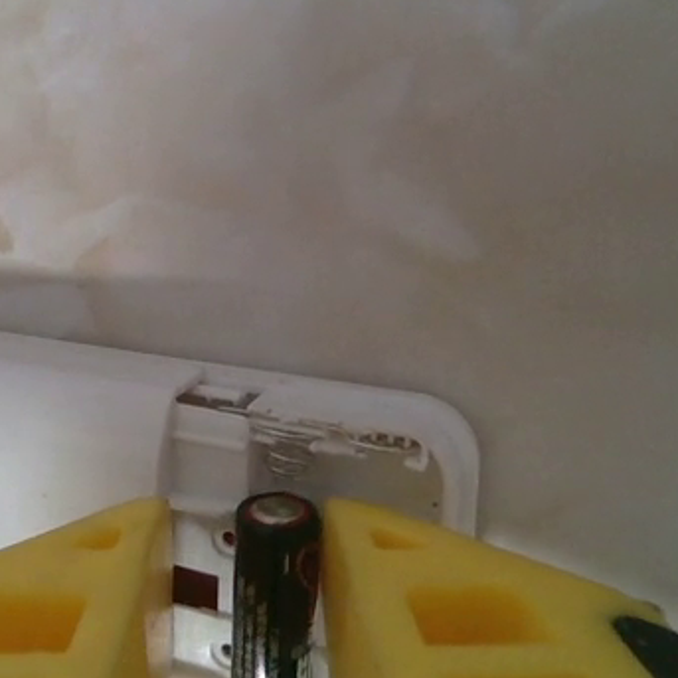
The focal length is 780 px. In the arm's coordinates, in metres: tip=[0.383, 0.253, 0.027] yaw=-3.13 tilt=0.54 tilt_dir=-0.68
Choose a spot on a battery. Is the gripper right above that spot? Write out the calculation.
Battery: pixel (277, 542)
Spot straight below the gripper: (246, 537)
Error right in the image ≈ 0.006 m
Error up in the image ≈ 0.002 m
Image right, in the arm's axes = (cos(yaw), sin(yaw)) = (cos(-3.13), sin(-3.13)) = (-1.000, -0.012)
Image up, in the arm's axes = (-sin(yaw), cos(yaw)) = (0.012, -1.000)
Move = error right * image right + error up * image up = 0.006 * (-1.000, -0.012) + 0.002 * (0.012, -1.000) = (-0.006, -0.002) m
Goal = tip + move = (0.383, 0.253) + (-0.006, -0.002) = (0.377, 0.251) m
Length of the move = sqrt((-0.006)^2 + (-0.002)^2) = 0.006 m
Lined up (within 0.02 m)? 0.006 < 0.02, so yes
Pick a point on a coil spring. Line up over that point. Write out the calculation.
Coil spring: pixel (291, 447)
Spot straight below the gripper: (246, 537)
Error right in the image ≈ 0.004 m
Error up in the image ≈ 0.010 m
Image right, in the arm's axes = (cos(yaw), sin(yaw)) = (cos(-3.13), sin(-3.13)) = (-1.000, -0.012)
Image up, in the arm's axes = (-sin(yaw), cos(yaw)) = (0.012, -1.000)
Move = error right * image right + error up * image up = 0.004 * (-1.000, -0.012) + 0.010 * (0.012, -1.000) = (-0.004, -0.010) m
Goal = tip + move = (0.383, 0.253) + (-0.004, -0.010) = (0.379, 0.243) m
Length of the move = sqrt((-0.004)^2 + (-0.010)^2) = 0.011 m
Lined up to begin with (within 0.02 m)? 0.011 < 0.02, so yes
